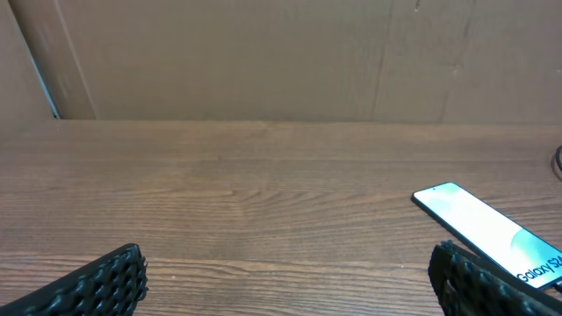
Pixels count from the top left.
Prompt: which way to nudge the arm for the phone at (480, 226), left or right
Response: right

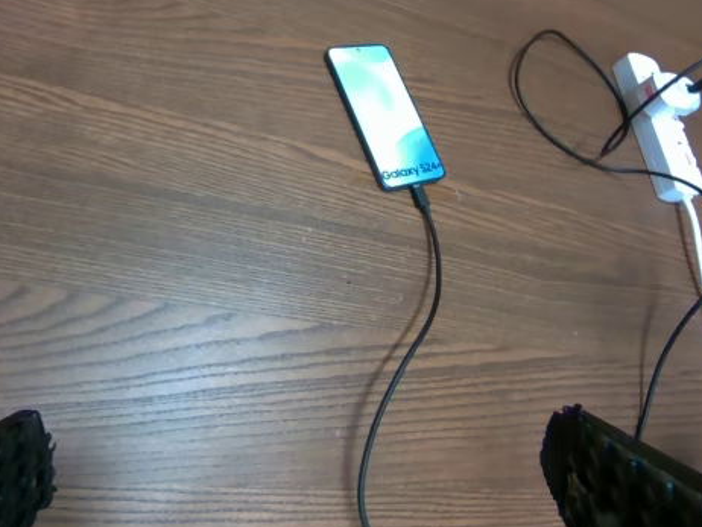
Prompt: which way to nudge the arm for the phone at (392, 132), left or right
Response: right

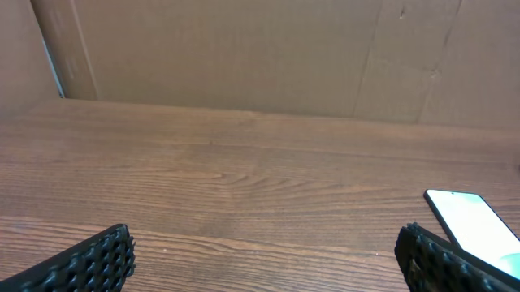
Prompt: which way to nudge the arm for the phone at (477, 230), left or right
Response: right

